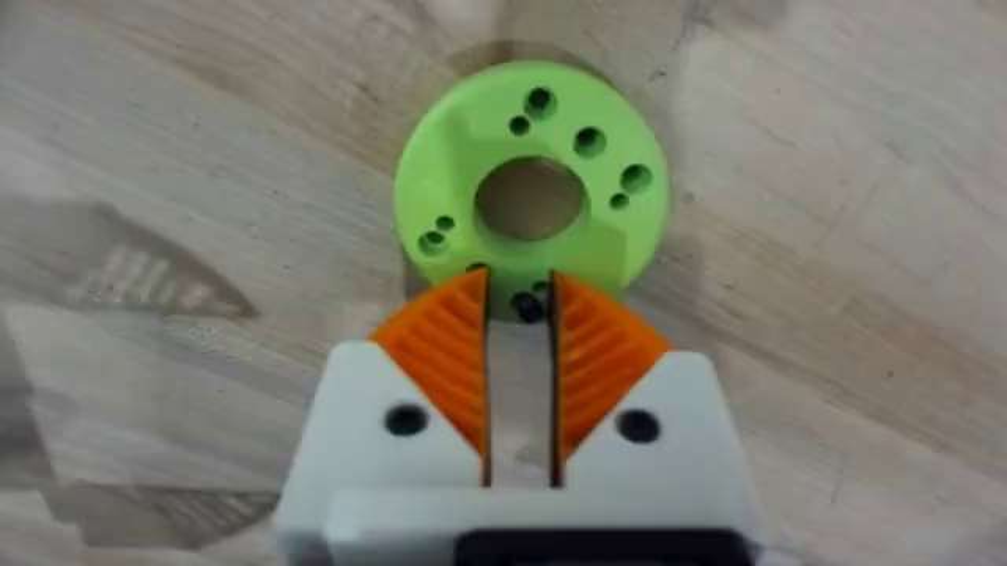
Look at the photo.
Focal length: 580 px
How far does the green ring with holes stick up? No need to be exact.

2 centimetres

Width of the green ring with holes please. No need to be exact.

9 centimetres

